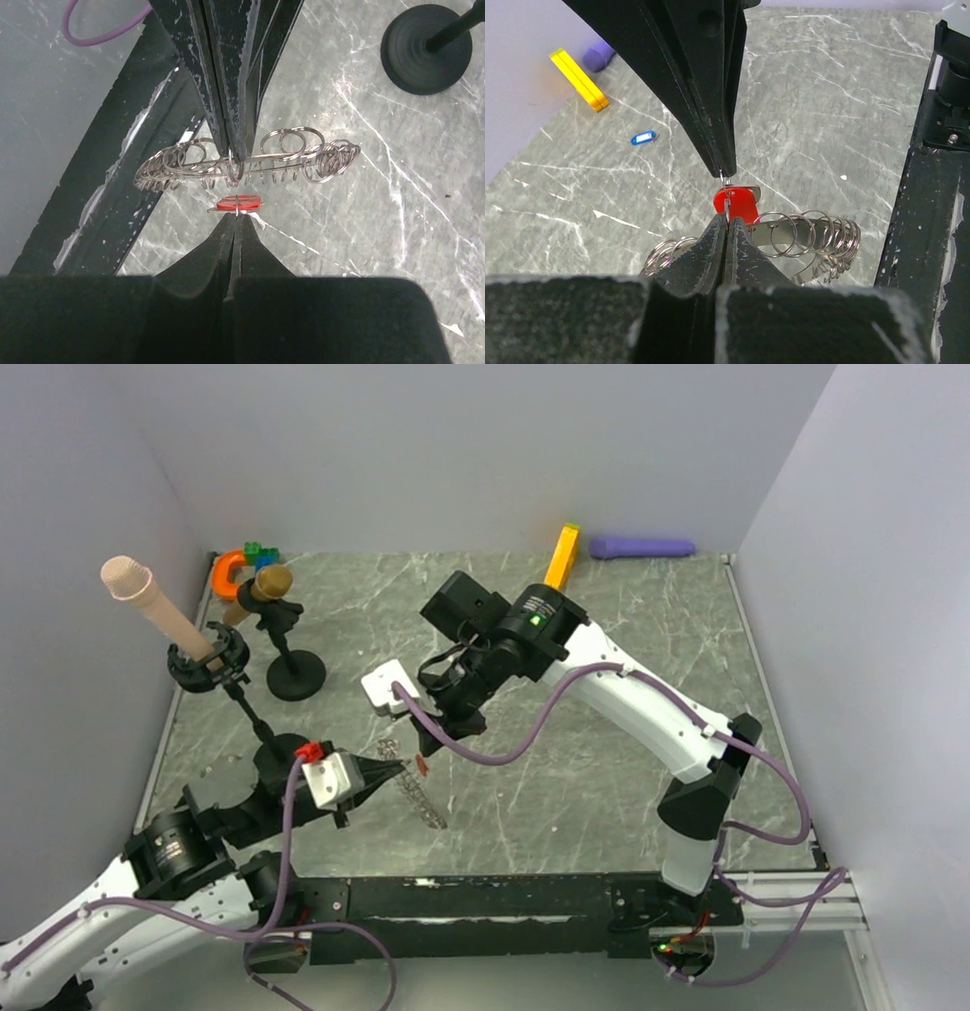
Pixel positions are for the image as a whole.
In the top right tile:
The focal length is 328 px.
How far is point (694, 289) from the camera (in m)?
0.070
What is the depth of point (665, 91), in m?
0.125
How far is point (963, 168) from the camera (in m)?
0.427
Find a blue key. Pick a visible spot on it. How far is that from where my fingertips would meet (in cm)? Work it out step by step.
Where the fingertips would meet: at (730, 222), depth ≈ 14.9 cm
Blue key: at (642, 139), depth ≈ 60.0 cm
Forward = object depth − fingertip depth = 60.0 − 14.9 = 45.1 cm
Right of the fingertips ≈ -18.1 cm
Down from the fingertips ≈ -10.0 cm
Distance = √(forward² + right² + down²) = √(45.1² + (-18.1)² + (-10.0)²) = 49.6 cm
